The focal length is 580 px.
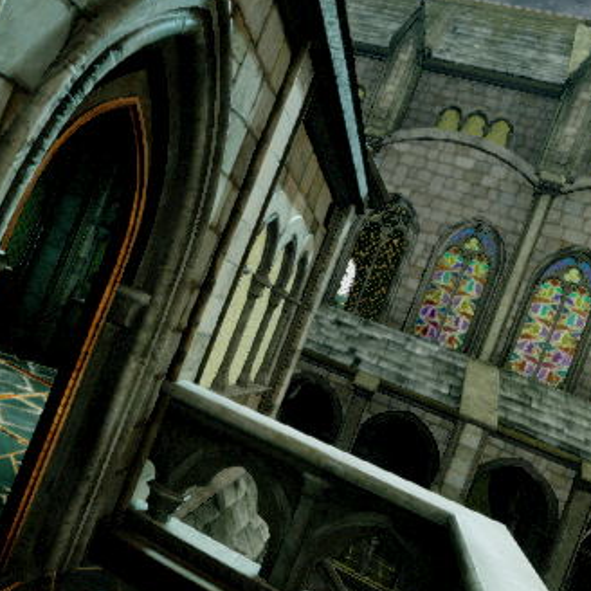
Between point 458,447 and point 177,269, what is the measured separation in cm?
1462

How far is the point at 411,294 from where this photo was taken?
2061cm

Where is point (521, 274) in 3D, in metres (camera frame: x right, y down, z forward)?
(7.09, -0.68, 19.72)

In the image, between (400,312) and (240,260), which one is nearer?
(240,260)

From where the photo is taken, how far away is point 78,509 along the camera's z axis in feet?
11.2

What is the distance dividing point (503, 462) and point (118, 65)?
1674 centimetres

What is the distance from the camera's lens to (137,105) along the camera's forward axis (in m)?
2.79

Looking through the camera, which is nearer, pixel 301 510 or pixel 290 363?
pixel 301 510

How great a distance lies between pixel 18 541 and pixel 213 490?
2994mm

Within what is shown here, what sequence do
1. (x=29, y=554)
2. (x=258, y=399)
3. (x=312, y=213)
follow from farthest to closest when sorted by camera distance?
1. (x=258, y=399)
2. (x=312, y=213)
3. (x=29, y=554)

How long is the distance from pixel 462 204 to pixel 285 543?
18.4 meters

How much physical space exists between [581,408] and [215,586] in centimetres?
1745

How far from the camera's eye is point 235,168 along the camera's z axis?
3840mm

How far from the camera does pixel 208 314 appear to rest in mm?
4235

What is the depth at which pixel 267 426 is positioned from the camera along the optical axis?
3.83m

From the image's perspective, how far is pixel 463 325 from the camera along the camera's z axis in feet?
115

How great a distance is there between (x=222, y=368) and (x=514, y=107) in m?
22.0

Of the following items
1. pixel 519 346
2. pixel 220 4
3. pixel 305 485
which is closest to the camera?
pixel 220 4

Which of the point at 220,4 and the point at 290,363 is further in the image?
the point at 290,363

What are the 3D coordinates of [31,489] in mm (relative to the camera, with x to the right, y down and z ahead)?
(-1518, 1114, 3155)

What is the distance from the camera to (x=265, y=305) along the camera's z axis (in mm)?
6937

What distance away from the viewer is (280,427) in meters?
3.95

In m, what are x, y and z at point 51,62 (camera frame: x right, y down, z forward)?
(-0.84, -0.81, 1.87)
